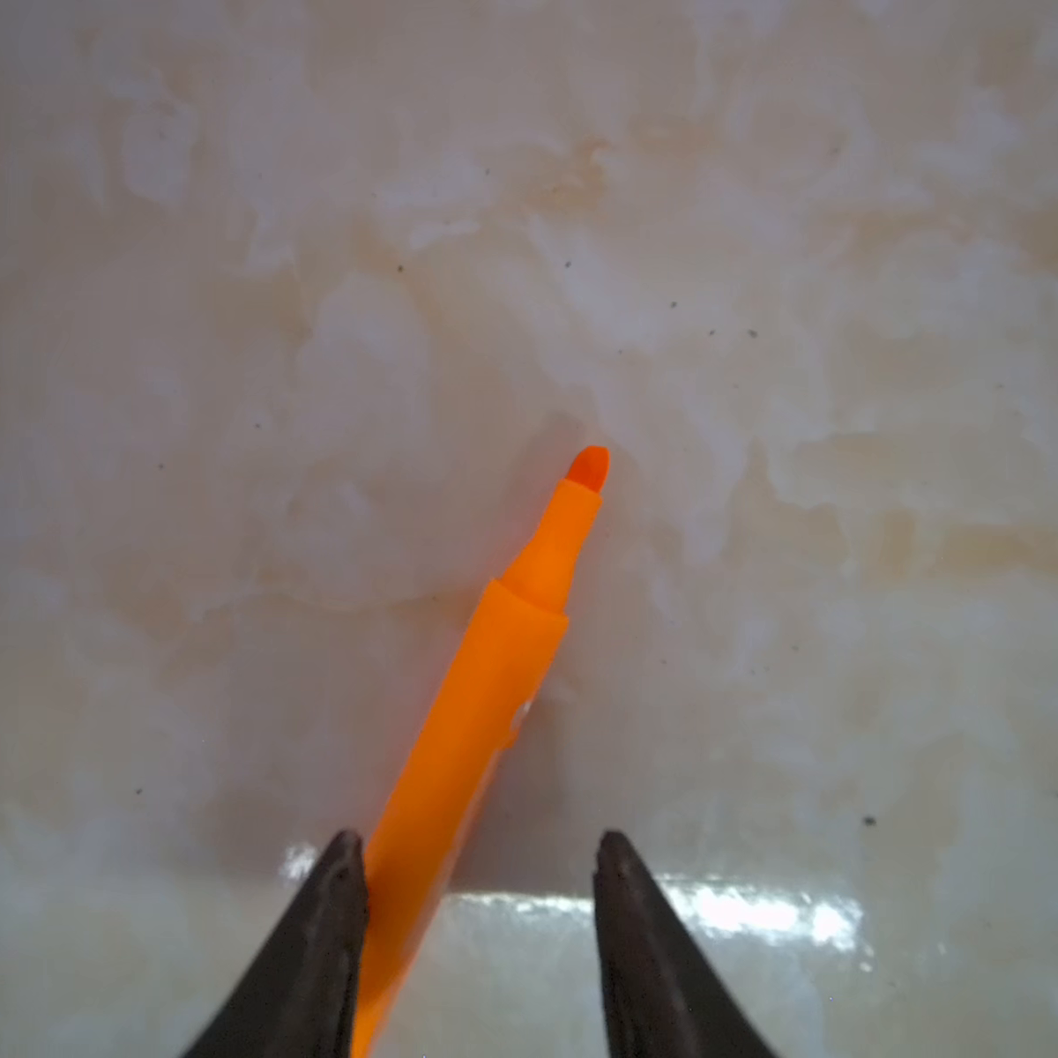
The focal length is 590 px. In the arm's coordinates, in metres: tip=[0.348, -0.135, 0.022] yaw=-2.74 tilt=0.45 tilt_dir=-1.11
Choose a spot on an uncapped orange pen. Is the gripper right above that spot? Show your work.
Uncapped orange pen: pixel (477, 697)
Spot straight below the gripper: (472, 846)
Offset right in the picture ~ 0.002 m
Offset up in the picture ~ 0.024 m
Picture right, in the arm's axes = (cos(yaw), sin(yaw)) = (cos(-2.74), sin(-2.74)) = (-0.920, -0.391)
Picture up, in the arm's axes = (-sin(yaw), cos(yaw)) = (0.391, -0.920)
Move = offset right * picture right + offset up * picture up = 0.002 * (-0.920, -0.391) + 0.024 * (0.391, -0.920) = (0.008, -0.023) m
Goal = tip + move = (0.348, -0.135) + (0.008, -0.023) = (0.356, -0.158) m
Distance to move = sqrt(0.008**2 + (-0.023)**2) = 0.024 m
Lined up (within 0.02 m)? 0.024 >= 0.02, so no
